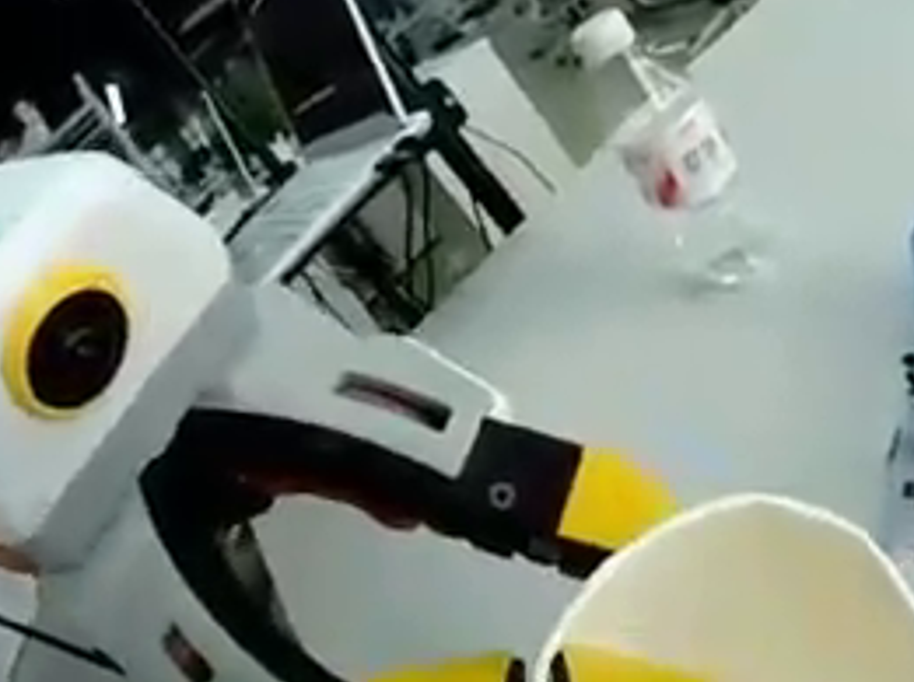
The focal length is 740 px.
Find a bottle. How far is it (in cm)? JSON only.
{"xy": [677, 159], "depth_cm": 38.6}
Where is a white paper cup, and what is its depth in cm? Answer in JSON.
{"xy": [765, 596], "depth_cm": 10.9}
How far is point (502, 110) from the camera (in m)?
2.11
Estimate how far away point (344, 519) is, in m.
0.50
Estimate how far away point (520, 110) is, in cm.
213.6
